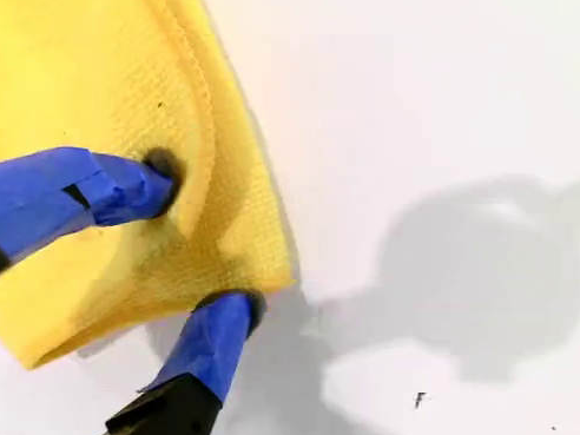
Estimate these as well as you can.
Find the distance between the point at (351, 15) and the cloth at (55, 65).
(A) 91 mm
(B) 49 mm
(C) 26 mm
A
Depth reading at the cloth at (55, 65)?
(A) 164 mm
(B) 115 mm
A
Which is farther out, the point at (311, 312) or the point at (482, 55)?
(A) the point at (482, 55)
(B) the point at (311, 312)
B
What's the camera depth reading for the point at (351, 15)?
(A) 300 mm
(B) 137 mm
B
depth of the point at (150, 122)
(A) 144 mm
(B) 575 mm
(C) 288 mm
(D) 72 mm
A
distance camera the point at (500, 87)
(A) 67 mm
(B) 129 mm
B
How far away does the point at (162, 59) sit from the point where this was shot?
(A) 85 mm
(B) 49 mm
(C) 147 mm
(D) 255 mm
C
